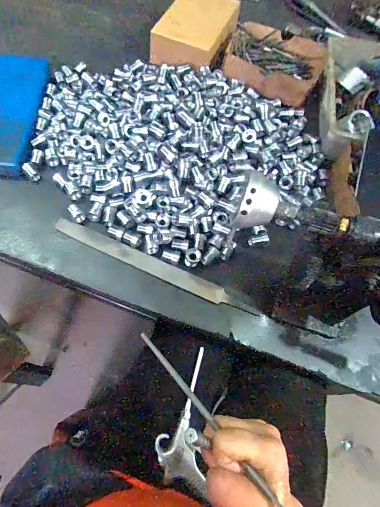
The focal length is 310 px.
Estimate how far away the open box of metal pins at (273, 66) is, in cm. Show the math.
Edge pixels: (227, 45), (320, 78)
Physical size ≈ 18.2 cm
Apparent size = √((320 − 227)² + (78 − 45)²) = 99 px
Depth = focal length × physical size ÷ apparent size = 310 × 18.2 ÷ 99 = 57.0 cm
